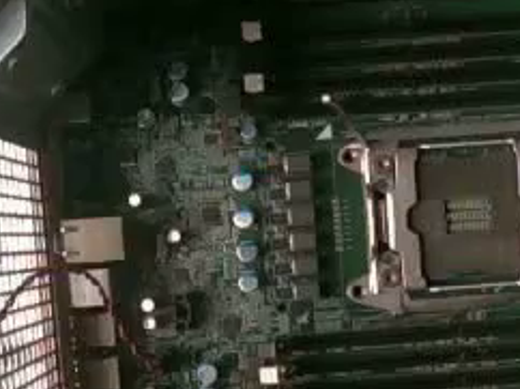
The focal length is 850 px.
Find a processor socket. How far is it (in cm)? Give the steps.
Position in the image: (469, 209)
Opposite edges: (460, 129), (471, 303)
Apparent size = sqrt((471 - 460)^2 + (303 - 129)^2) = 174 px
Real size ≈ 7.1 cm
Distance from the camera = focal length * real size / apparent size = 850 * 7.1 / 174 = 34.7 cm
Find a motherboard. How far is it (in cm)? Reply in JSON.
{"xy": [441, 284], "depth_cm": 34.7}
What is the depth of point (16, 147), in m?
0.279
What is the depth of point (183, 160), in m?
0.347
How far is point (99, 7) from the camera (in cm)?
30.9
